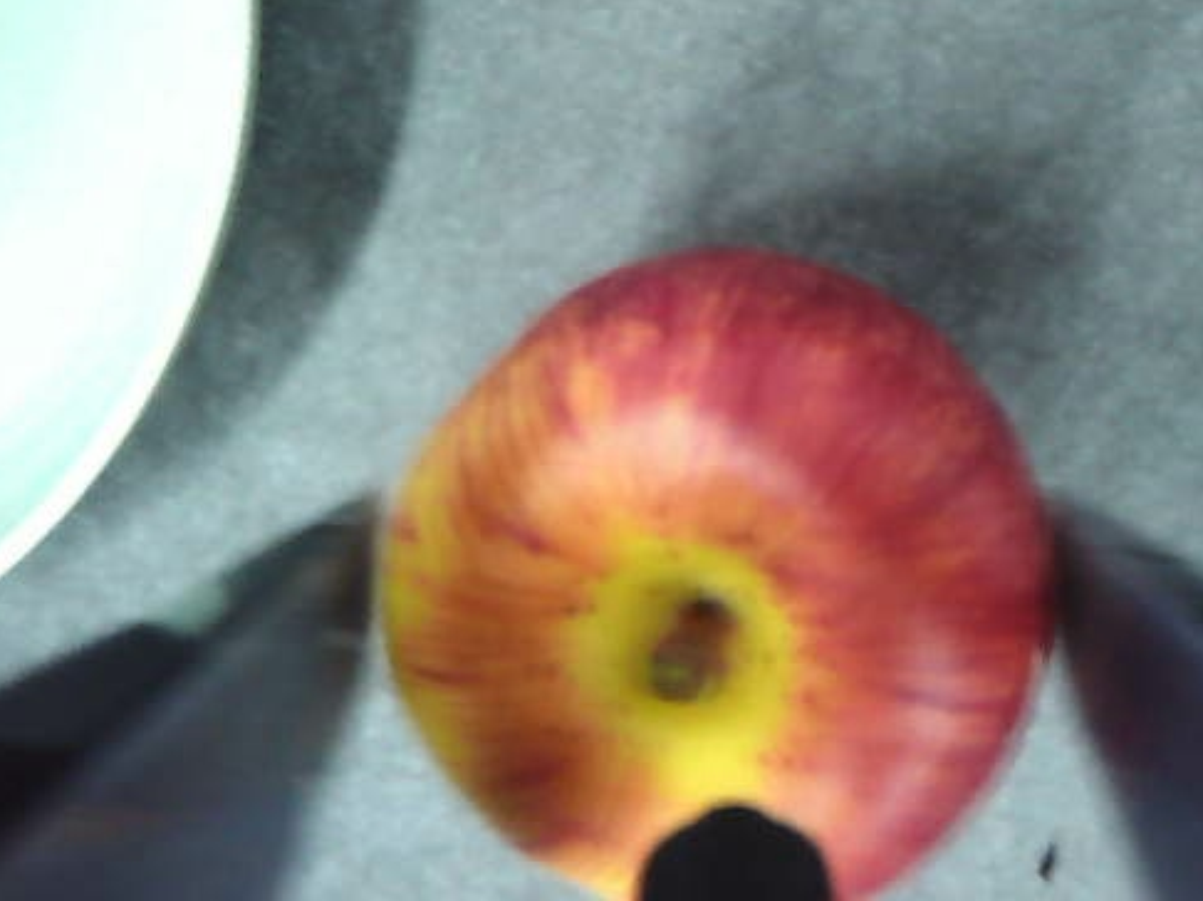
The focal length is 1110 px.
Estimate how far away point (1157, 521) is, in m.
0.158
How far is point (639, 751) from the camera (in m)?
0.107
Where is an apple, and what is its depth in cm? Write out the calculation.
Pixel: (716, 548)
Endpoints: (493, 823), (959, 357)
Apparent size = √((959 − 493)² + (823 − 357)²) = 659 px
Real size ≈ 6.3 cm
Depth = focal length × real size ÷ apparent size = 1110 × 6.3 ÷ 659 = 10.6 cm
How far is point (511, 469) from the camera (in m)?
0.103
